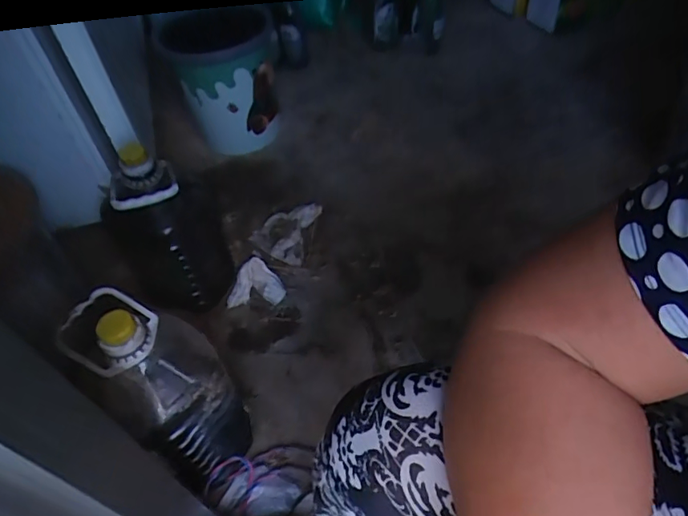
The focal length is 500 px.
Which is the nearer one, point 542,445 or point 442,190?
point 542,445

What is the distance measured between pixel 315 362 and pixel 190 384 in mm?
297

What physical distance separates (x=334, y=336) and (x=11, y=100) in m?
0.599

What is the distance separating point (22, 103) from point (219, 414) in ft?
1.714

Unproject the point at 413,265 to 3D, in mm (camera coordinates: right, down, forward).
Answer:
(130, 14, 944)

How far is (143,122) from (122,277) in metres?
0.357

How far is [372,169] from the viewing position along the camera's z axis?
112.3 centimetres

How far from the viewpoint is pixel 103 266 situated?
2.918ft

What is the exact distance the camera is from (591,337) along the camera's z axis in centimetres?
23.9

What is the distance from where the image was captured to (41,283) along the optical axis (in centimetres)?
69.8

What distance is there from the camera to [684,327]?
21.7cm

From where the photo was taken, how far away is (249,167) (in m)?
1.158

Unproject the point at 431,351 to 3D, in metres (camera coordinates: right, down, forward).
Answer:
(0.146, 0.155, 0.835)

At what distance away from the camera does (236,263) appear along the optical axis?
976 mm

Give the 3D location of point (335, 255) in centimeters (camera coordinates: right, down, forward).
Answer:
(-1.6, -0.4, 96.2)

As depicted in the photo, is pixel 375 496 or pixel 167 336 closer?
pixel 375 496

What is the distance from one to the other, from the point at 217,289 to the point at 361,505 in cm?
64.8

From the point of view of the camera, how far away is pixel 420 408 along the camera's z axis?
28.8 cm

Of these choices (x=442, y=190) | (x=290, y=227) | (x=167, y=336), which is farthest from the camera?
(x=442, y=190)

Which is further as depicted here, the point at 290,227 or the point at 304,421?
the point at 290,227

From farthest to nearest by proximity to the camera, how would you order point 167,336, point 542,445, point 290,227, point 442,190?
1. point 442,190
2. point 290,227
3. point 167,336
4. point 542,445

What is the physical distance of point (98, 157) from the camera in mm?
789

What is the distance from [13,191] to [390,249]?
632 millimetres
